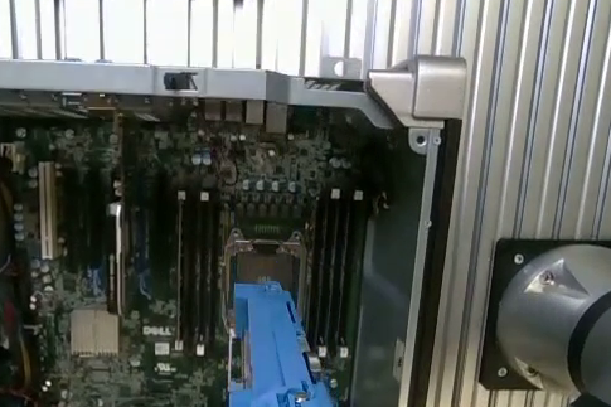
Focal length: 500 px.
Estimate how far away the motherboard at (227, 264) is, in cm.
47.0
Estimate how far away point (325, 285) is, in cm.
47.5
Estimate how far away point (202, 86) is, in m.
0.29
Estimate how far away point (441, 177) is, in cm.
31.1
